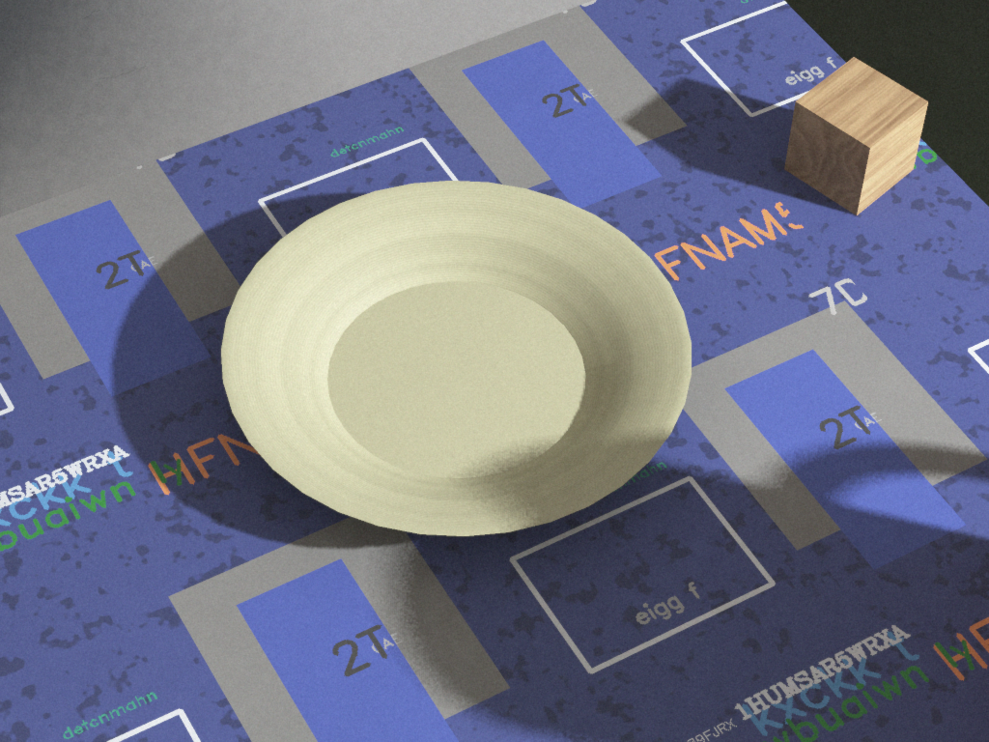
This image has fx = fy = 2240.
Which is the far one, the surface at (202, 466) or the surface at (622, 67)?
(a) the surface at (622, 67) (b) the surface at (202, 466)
(a) the surface at (622, 67)
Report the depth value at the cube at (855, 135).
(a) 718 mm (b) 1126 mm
(a) 718 mm
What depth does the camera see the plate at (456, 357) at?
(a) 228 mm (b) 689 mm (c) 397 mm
(b) 689 mm
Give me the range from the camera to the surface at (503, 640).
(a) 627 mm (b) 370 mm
(a) 627 mm
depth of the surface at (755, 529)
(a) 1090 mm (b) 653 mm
(b) 653 mm
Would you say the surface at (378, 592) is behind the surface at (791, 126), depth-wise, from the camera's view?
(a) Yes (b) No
(b) No
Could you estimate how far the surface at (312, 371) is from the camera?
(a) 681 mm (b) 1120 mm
(a) 681 mm
